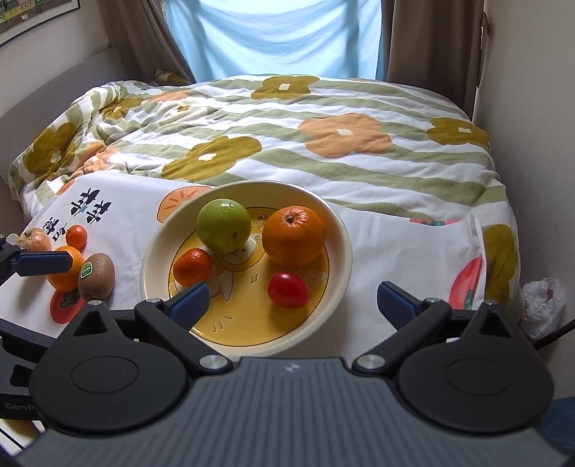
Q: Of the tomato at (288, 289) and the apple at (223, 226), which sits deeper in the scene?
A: The apple
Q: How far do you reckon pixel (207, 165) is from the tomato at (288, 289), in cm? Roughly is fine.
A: 59 centimeters
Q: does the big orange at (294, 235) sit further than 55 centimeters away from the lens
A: No
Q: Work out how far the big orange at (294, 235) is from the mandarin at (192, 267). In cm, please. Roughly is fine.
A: 10 centimeters
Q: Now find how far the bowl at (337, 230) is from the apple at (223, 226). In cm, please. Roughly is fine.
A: 11 centimeters
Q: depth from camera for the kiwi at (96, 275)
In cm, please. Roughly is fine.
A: 23 centimeters
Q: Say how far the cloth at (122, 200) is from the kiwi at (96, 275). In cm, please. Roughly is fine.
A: 18 centimeters
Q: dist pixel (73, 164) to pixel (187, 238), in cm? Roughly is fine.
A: 100 centimeters
